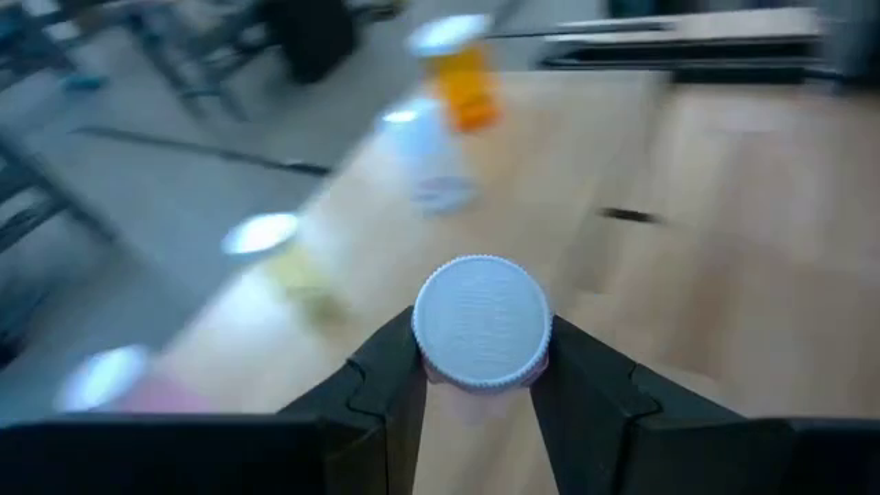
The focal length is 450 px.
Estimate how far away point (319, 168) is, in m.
2.343
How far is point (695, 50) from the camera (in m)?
0.542
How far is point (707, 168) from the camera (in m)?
0.428
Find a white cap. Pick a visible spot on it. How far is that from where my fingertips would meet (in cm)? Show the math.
Where the fingertips would meet: pixel (484, 329), depth ~ 11.0 cm
White cap: pixel (481, 315), depth ~ 8.5 cm
Forward = object depth - fingertip depth = 8.5 - 11.0 = -2.5 cm
Right of the fingertips ~ -0.3 cm
Down from the fingertips ~ -0.7 cm
Distance = sqrt(forward**2 + right**2 + down**2) = sqrt((-2.5)**2 + (-0.3)**2 + (-0.7)**2) = 2.6 cm
